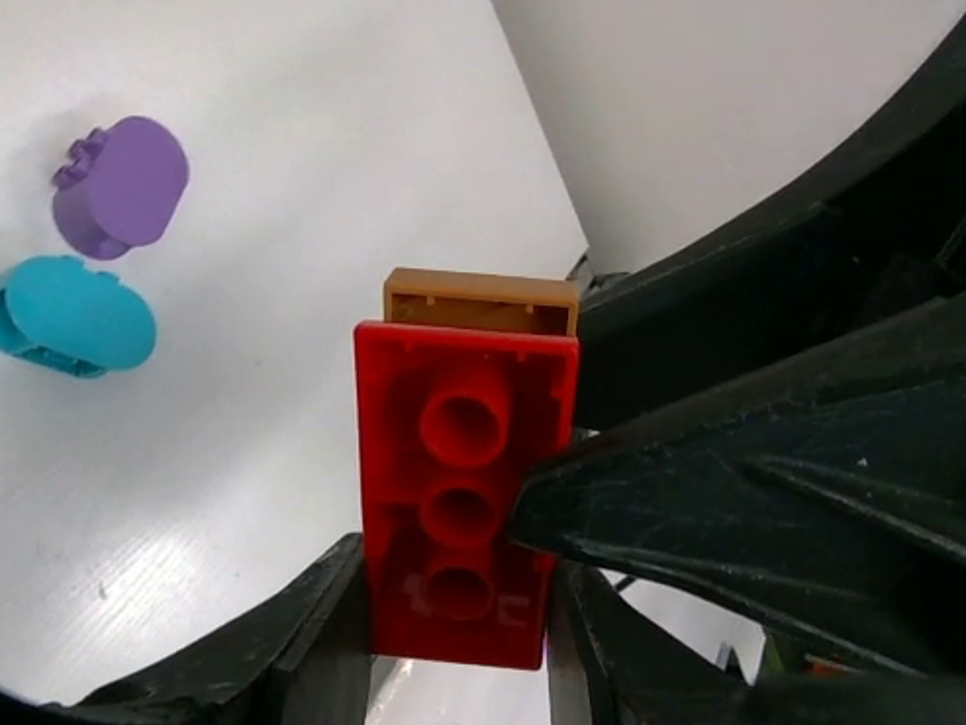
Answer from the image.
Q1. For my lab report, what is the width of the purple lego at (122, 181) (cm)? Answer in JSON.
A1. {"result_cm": 6.4}

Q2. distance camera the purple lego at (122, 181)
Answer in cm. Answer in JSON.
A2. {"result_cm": 33.6}

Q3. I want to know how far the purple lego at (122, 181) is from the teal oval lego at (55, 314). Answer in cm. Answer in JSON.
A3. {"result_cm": 7.0}

